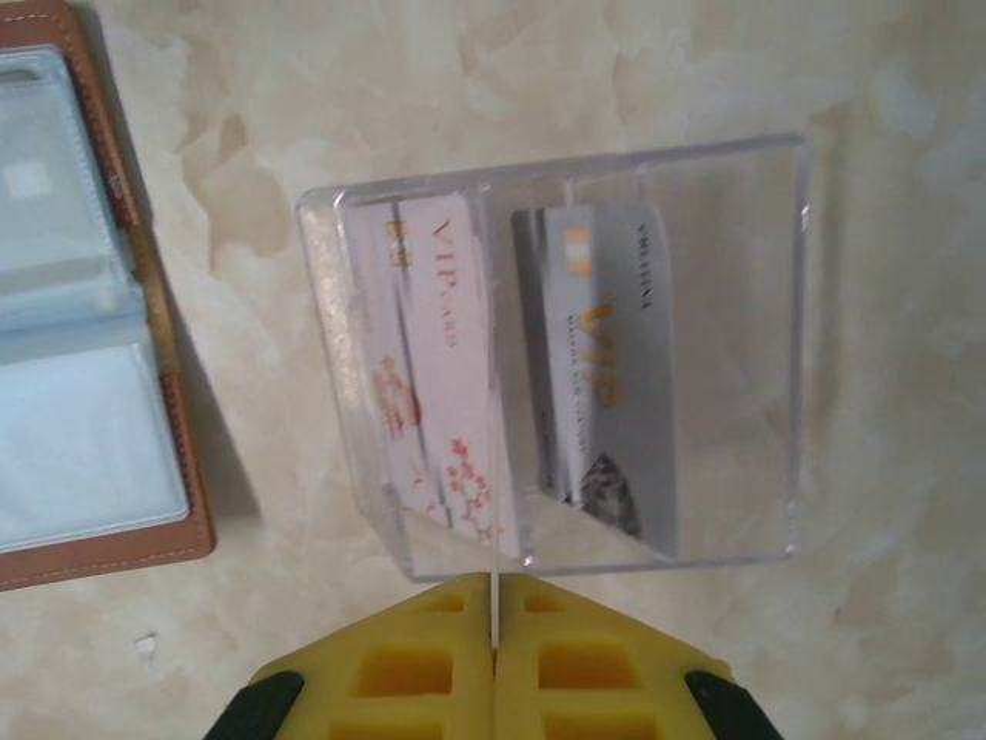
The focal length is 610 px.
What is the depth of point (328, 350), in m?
0.190
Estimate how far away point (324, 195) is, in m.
0.177
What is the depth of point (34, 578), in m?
0.188
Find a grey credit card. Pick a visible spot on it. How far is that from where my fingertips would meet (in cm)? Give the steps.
Where the fingertips would meet: pixel (497, 605), depth ≈ 9.3 cm
Grey credit card: pixel (593, 265), depth ≈ 14.4 cm
Forward = object depth - fingertip depth = 14.4 - 9.3 = 5.1 cm
Right of the fingertips ≈ 2.3 cm
Down from the fingertips ≈ -6.1 cm
Total distance = √(forward² + right² + down²) = √(5.1² + 2.3² + (-6.1)²) = 8.3 cm
